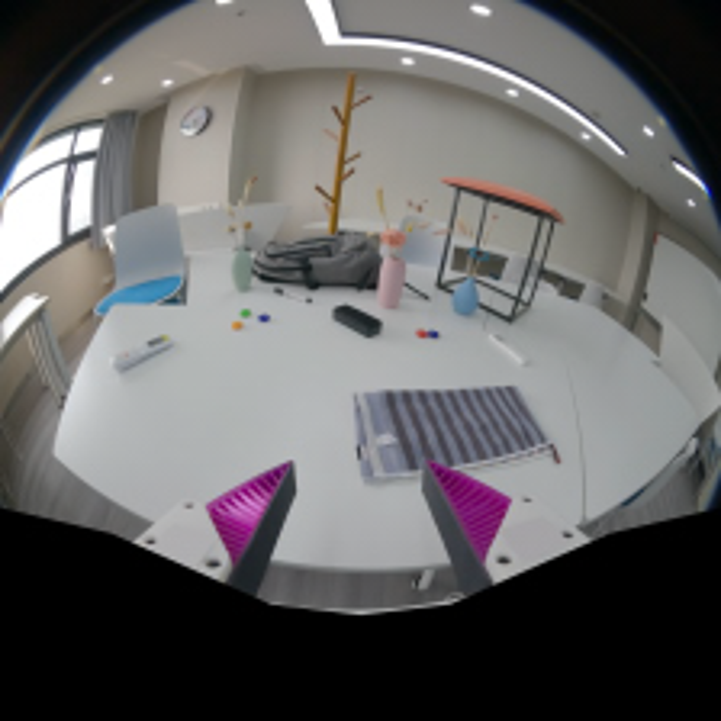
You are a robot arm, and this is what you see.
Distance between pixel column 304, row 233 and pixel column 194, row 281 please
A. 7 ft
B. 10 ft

A.

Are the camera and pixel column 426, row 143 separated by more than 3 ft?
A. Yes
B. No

A.

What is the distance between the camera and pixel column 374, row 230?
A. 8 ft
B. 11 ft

A.

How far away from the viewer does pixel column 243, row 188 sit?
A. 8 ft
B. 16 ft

A.

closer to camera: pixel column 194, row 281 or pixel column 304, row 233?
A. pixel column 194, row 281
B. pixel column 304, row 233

A.

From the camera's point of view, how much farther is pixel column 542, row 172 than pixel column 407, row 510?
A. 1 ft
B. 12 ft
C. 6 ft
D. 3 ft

C.

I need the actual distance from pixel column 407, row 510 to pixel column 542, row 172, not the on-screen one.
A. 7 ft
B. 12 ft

B.

